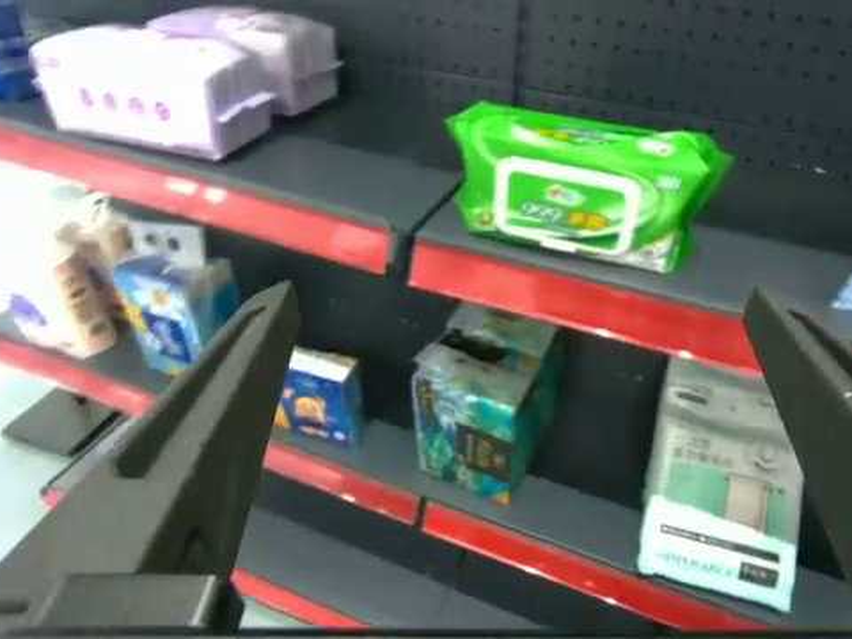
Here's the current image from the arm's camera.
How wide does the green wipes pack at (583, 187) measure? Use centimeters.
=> 10.5 centimeters
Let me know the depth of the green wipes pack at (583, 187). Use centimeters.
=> 44.8 centimeters
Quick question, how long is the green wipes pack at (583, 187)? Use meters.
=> 0.186 meters
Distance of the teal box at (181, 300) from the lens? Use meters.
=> 0.752 meters
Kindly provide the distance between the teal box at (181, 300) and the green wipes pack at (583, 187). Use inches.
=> 22.1 inches
